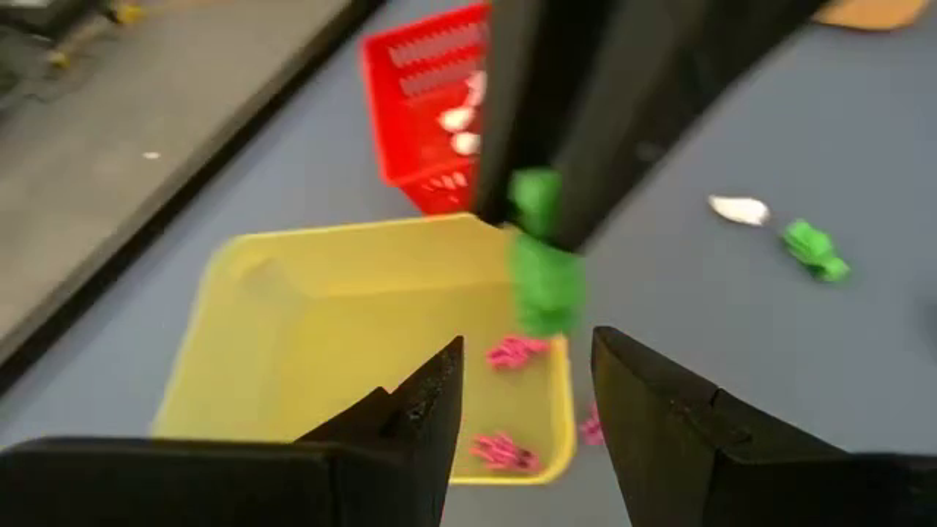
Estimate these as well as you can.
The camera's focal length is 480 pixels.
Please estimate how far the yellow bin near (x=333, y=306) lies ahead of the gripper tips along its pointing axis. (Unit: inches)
Approximately 7.2 inches.
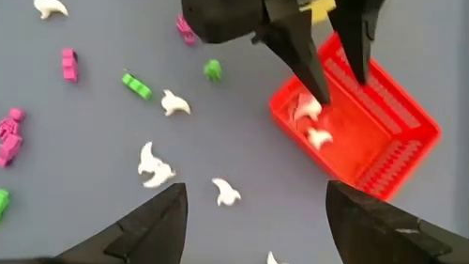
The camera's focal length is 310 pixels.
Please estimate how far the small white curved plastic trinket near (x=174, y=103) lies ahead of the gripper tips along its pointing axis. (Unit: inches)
Approximately 9.0 inches.
